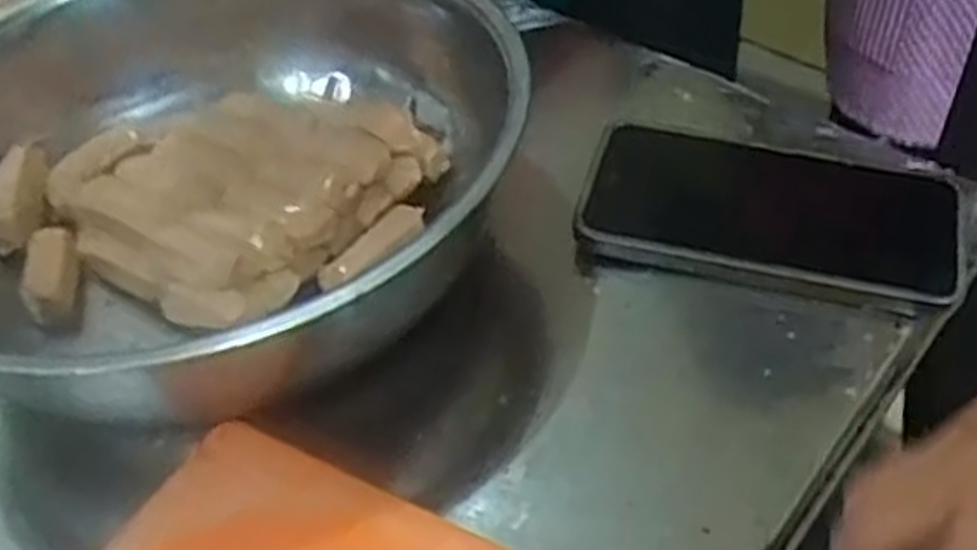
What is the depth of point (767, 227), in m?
0.474
